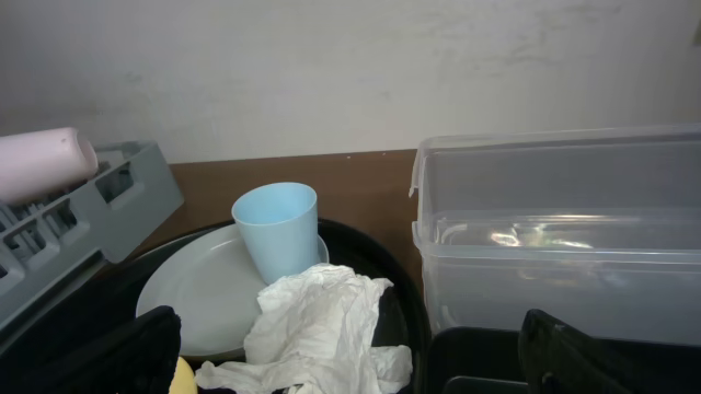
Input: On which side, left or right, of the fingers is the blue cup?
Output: left
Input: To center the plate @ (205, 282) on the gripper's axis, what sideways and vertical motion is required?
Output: left 15.2 centimetres; down 16.9 centimetres
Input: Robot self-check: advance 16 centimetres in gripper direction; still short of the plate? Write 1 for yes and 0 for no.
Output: 1
